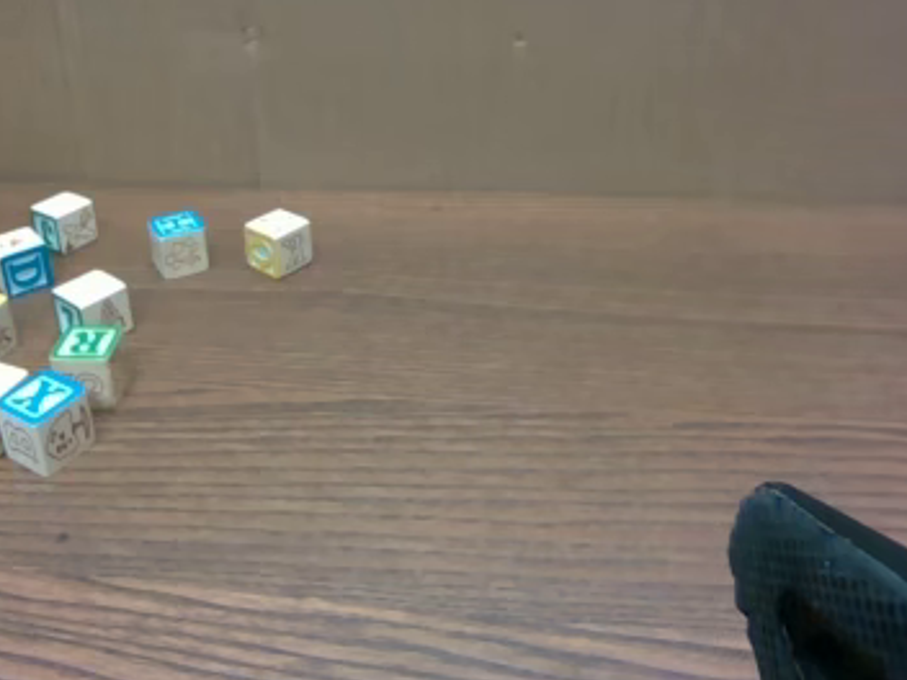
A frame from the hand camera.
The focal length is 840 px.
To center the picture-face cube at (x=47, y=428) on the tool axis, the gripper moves 13 cm to the left and 16 cm down.
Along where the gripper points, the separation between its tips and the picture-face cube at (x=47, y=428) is 22 cm.
